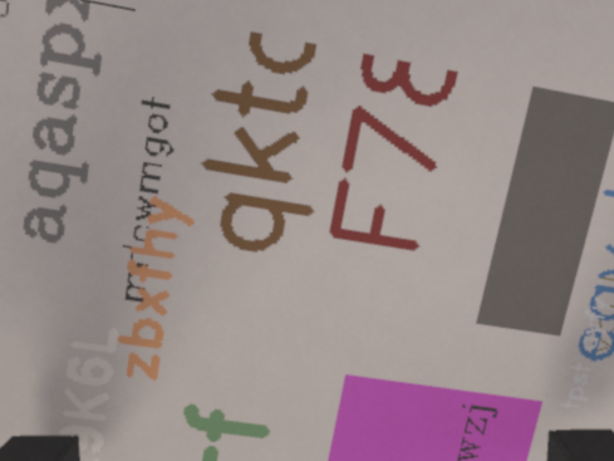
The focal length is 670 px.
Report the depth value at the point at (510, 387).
0.100 m
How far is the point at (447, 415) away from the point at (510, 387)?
0.010 m
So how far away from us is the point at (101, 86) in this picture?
0.087 m
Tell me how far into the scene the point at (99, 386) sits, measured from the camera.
0.098 m
